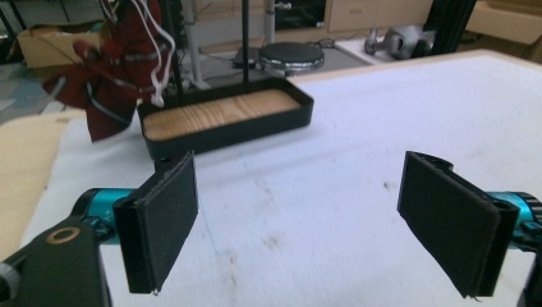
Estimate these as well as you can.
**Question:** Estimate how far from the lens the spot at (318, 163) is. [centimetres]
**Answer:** 29.4

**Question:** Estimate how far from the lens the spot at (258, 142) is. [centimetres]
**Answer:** 32.2

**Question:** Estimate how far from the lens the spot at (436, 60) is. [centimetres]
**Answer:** 58.1

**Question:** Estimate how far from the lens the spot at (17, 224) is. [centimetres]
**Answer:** 24.5

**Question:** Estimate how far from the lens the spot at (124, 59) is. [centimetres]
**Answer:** 26.0

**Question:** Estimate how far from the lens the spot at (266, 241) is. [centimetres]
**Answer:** 21.7

